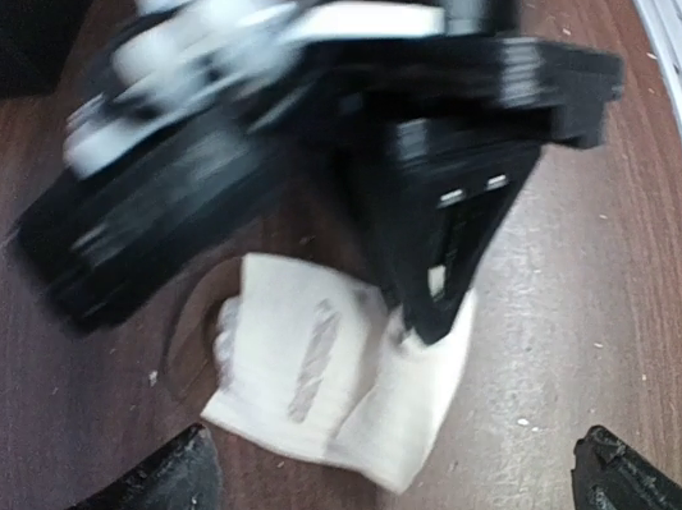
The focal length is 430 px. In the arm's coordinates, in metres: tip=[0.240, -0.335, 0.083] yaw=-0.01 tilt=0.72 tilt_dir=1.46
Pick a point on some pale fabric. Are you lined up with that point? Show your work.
Pale fabric: at (328, 384)
Going straight down, the gripper lands at: (382, 421)
Gap right in the image ≈ -0.021 m
Gap up in the image ≈ 0.013 m
Image right, in the arm's axes = (cos(yaw), sin(yaw)) = (cos(-0.01), sin(-0.01)) = (1.000, -0.010)
Image up, in the arm's axes = (-sin(yaw), cos(yaw)) = (0.010, 1.000)
Move = gap right × image right + gap up × image up = -0.021 × (1.000, -0.010) + 0.013 × (0.010, 1.000) = (-0.021, 0.013) m
Target = tip + move = (0.240, -0.335) + (-0.021, 0.013) = (0.219, -0.322) m
Length of the move = √((-0.021)² + 0.013²) = 0.025 m
Lined up (within 0.02 m)? 0.025 ≥ 0.02, so no
